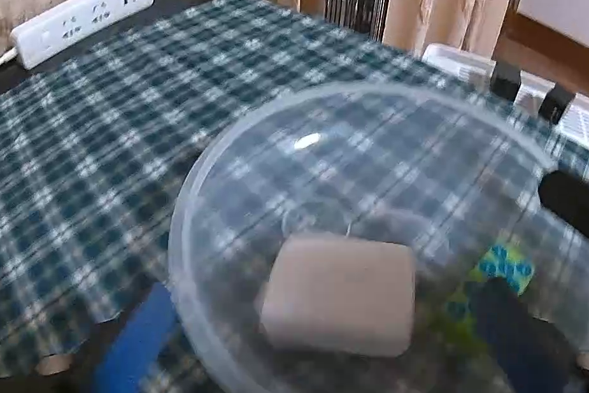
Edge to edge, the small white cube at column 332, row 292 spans six centimetres.
